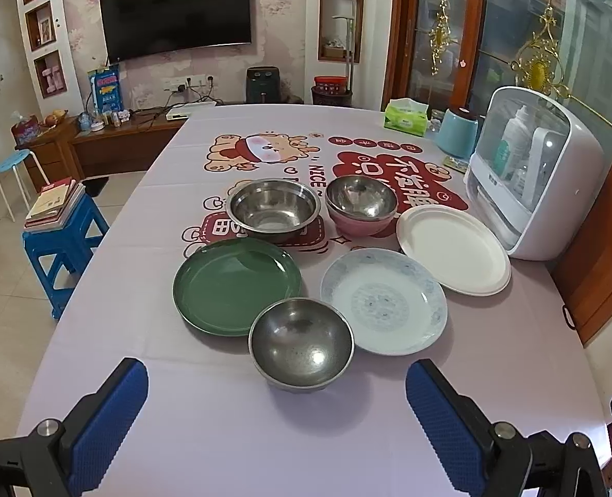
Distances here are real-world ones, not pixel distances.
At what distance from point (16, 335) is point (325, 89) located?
7.387 ft

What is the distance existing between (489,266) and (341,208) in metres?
0.29

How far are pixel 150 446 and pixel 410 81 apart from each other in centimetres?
182.5

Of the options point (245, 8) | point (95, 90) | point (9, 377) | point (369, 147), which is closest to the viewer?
point (369, 147)

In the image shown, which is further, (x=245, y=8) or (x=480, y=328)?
(x=245, y=8)

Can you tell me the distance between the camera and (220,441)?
11.19 inches

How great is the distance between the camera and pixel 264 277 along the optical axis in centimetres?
45.1

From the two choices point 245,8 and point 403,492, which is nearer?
point 403,492

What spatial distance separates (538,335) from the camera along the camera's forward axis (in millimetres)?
406

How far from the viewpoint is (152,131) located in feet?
6.19

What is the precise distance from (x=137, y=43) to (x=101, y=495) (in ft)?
8.29

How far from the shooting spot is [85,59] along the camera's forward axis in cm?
172.1

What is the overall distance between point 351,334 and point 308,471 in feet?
0.51

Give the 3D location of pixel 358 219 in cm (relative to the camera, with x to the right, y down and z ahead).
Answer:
(8.0, -4.5, 47.9)

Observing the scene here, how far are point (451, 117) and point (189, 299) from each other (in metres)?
0.82

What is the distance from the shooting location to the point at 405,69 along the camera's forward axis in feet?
4.76

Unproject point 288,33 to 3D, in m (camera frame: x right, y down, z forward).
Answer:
(-0.079, -1.495, 1.831)

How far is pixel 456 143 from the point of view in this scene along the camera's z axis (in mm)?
809

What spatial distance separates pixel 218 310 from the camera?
0.40 meters

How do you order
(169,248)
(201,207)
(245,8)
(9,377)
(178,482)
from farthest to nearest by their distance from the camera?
(245,8)
(9,377)
(201,207)
(169,248)
(178,482)

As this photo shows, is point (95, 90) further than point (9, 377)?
Yes

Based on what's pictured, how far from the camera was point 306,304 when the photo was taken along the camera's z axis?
362mm

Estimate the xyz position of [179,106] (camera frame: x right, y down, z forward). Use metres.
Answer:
(-0.894, -1.054, 2.024)
